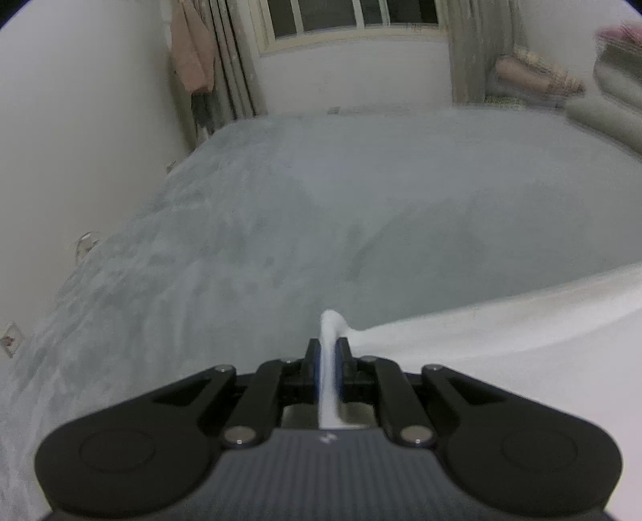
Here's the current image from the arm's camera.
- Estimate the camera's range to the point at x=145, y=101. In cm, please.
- 133.2 cm.
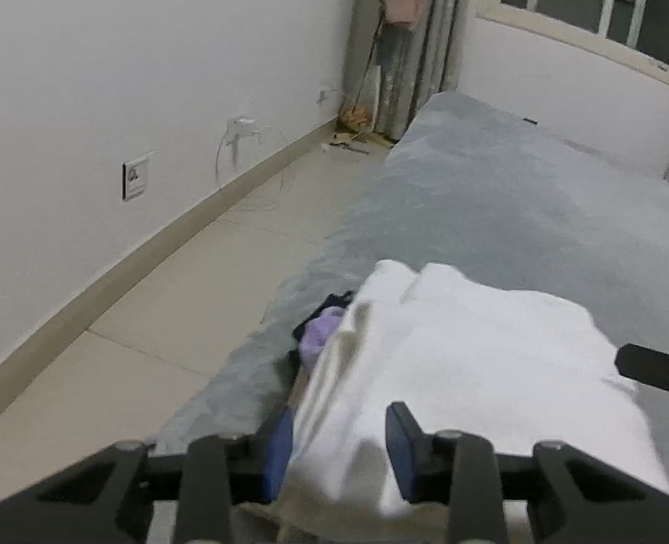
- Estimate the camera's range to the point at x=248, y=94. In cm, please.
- 156.3 cm.
